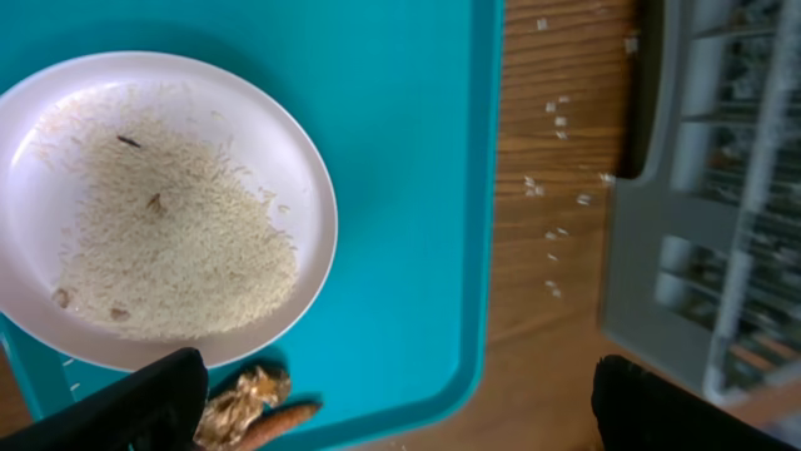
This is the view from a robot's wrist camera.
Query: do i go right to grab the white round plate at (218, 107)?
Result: No
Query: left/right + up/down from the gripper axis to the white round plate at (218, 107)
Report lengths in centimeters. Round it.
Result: Move the gripper 10cm left and 3cm up.
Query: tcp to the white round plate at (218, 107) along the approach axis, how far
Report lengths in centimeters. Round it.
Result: Close to 16cm.
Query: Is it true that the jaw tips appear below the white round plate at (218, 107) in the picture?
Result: Yes.
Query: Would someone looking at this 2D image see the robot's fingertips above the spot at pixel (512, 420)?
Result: Yes.
